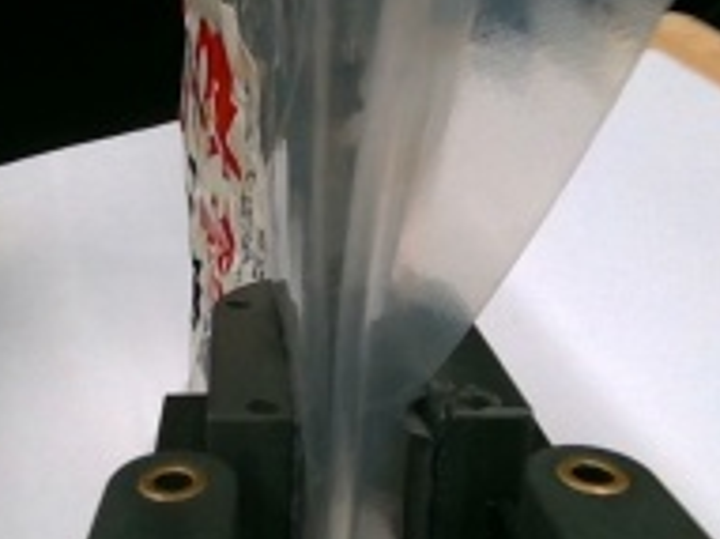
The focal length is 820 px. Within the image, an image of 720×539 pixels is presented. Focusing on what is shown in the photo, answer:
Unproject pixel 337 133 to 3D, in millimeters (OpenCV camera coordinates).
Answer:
(-2, -12, 71)

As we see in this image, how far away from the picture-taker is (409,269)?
7.7cm

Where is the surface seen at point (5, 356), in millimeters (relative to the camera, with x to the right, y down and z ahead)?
(-175, 43, 387)

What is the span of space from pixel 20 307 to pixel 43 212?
0.275ft

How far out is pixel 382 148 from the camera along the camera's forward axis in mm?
70

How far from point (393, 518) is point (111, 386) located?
1.011ft

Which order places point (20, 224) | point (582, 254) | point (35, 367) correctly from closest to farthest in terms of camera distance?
1. point (35, 367)
2. point (582, 254)
3. point (20, 224)

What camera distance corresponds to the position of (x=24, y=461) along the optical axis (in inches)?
13.27

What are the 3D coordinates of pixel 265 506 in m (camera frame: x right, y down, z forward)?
(-0.009, 0.023, 0.078)

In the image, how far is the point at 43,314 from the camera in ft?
1.338

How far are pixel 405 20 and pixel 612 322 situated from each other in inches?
13.56

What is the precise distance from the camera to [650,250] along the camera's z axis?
0.427 meters

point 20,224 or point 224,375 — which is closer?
point 224,375

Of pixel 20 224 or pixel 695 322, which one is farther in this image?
pixel 20 224

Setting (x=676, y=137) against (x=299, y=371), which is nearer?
(x=299, y=371)

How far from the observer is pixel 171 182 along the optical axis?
0.490 meters

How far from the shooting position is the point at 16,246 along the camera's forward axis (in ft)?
1.485

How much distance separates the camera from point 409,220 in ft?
0.244

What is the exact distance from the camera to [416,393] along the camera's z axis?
84 mm

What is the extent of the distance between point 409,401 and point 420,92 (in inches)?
1.25

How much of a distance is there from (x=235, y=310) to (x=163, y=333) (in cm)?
29.9

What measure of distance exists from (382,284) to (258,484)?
2.3 centimetres

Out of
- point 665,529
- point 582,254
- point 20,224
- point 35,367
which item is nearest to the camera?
point 665,529
